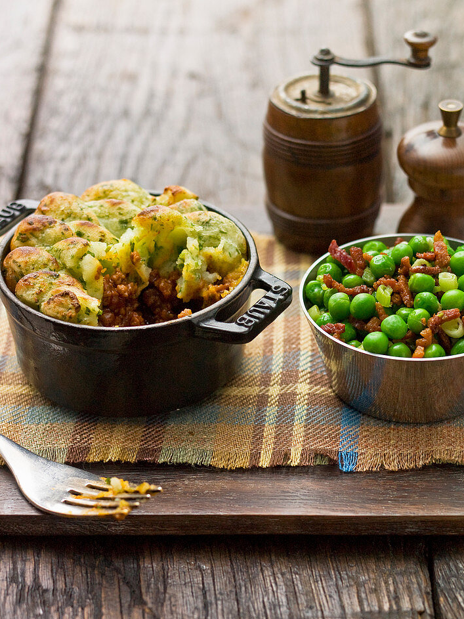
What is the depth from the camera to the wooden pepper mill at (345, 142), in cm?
108.4
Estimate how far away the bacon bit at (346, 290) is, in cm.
100.0
